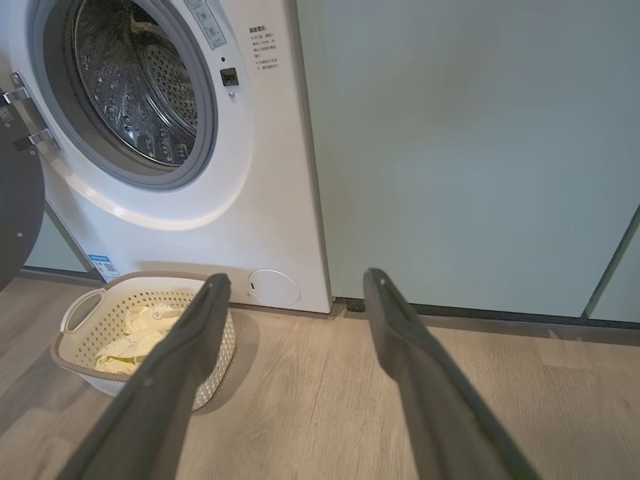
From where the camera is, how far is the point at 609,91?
13.98 inches

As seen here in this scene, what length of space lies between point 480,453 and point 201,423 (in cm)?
61.5

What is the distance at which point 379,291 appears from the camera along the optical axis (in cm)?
9.7

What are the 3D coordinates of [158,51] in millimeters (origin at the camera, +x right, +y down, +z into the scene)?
(-272, -319, 528)

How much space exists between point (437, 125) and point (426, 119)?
0.59 inches

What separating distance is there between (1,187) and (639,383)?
1.097 meters

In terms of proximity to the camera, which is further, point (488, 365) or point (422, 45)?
point (488, 365)

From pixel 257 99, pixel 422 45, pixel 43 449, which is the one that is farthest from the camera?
pixel 43 449

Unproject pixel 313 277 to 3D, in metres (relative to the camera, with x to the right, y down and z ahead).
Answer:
(-0.012, 0.072, 0.629)

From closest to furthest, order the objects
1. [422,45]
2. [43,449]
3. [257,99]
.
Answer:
[422,45] < [257,99] < [43,449]

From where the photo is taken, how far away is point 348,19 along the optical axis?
0.363 m

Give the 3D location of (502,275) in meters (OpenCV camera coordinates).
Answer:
(0.286, 0.055, 0.533)

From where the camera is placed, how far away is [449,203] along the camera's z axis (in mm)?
475

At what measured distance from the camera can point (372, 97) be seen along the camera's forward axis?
16.13 inches

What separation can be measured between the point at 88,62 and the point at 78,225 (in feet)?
1.159

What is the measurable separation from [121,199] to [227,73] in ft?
1.203

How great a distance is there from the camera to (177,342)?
0.268 feet

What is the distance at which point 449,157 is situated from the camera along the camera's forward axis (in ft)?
1.429

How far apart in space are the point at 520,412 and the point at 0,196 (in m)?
0.912

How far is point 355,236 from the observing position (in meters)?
0.547

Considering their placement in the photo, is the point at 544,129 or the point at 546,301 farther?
the point at 546,301

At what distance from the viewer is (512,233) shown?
484 millimetres

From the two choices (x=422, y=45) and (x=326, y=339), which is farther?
(x=326, y=339)
